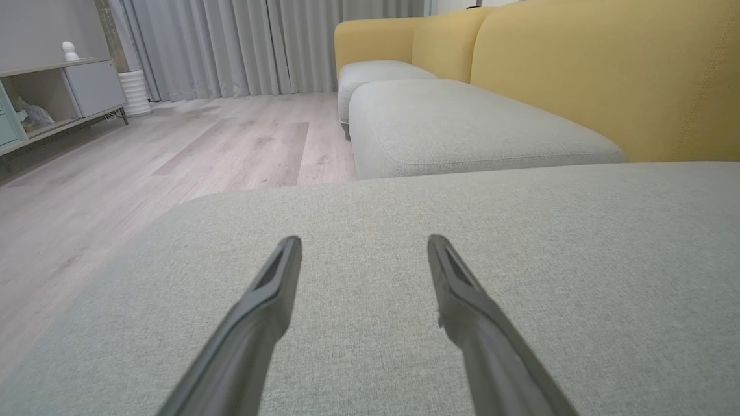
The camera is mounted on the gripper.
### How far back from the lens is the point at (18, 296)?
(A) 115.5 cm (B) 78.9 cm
B

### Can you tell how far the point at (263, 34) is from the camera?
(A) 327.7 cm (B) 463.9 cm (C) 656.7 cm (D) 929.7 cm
A

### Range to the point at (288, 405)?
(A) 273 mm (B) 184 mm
B

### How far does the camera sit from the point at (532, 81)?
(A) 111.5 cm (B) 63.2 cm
A

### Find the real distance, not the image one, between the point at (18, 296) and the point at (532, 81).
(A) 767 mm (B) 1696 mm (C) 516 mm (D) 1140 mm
B

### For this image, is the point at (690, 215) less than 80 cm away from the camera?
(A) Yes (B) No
A

